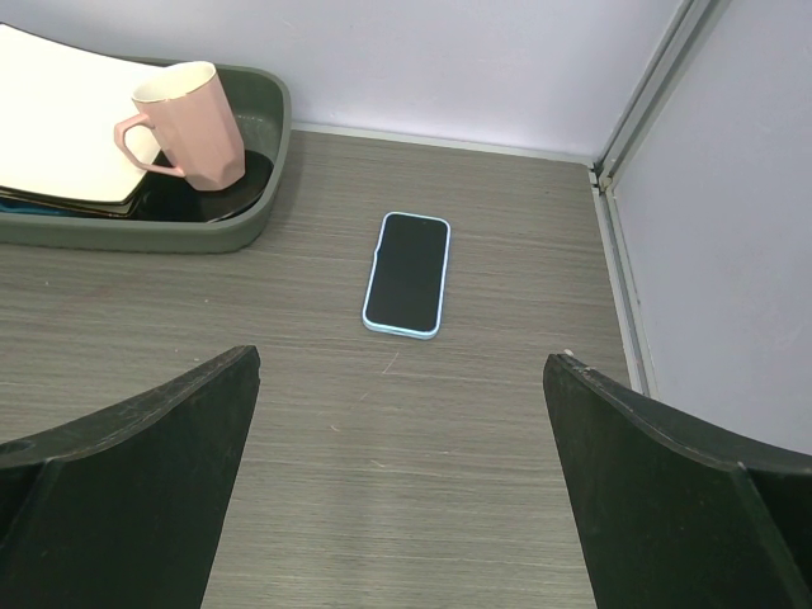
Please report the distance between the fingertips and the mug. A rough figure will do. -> Roughly 0.42 m
